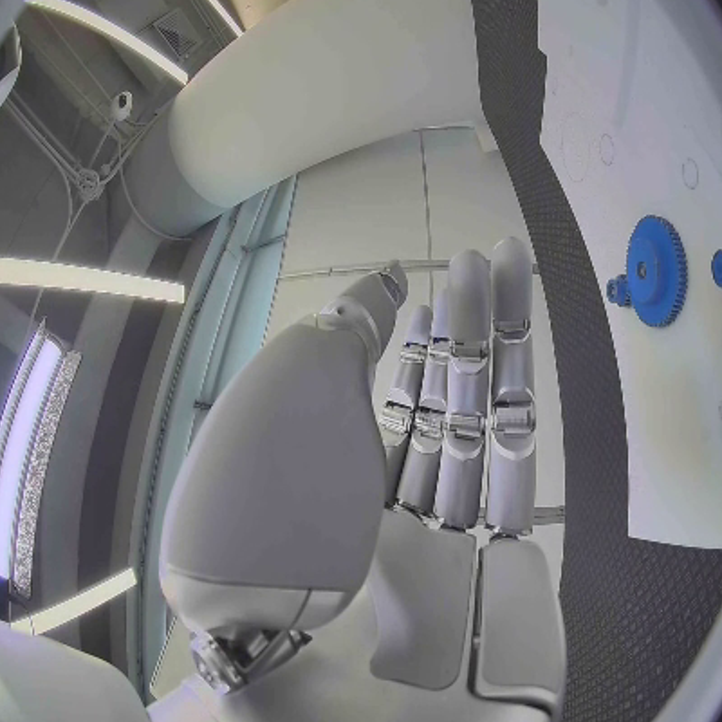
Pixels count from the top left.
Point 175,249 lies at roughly 161 centimeters from the camera.
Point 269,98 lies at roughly 82 centimeters from the camera.
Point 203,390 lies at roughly 161 centimeters from the camera.
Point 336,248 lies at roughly 133 centimeters from the camera.
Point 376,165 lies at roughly 132 centimeters from the camera.
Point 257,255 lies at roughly 192 centimeters from the camera.
